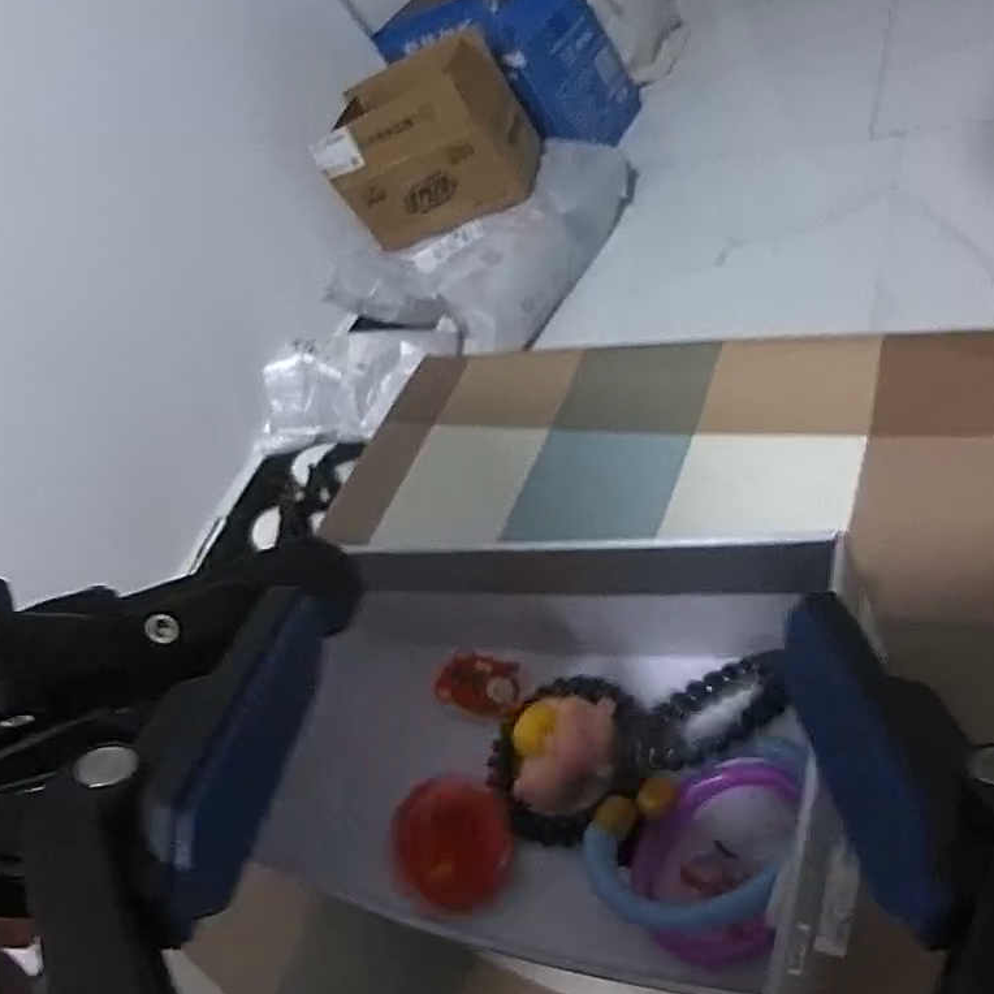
Q: How much is the width of the box at column 429, row 147? (in cm)
A: 28.5 cm
Q: Taking depth into account, what's the distance between the box at column 429, row 147 and the red disc at column 452, row 841? (in cm)
A: Roughly 98.2 cm in a straight line.
Q: Need the farther of the box at column 429, row 147 and the red disc at column 452, row 841 from the camera.
A: Farther: the box
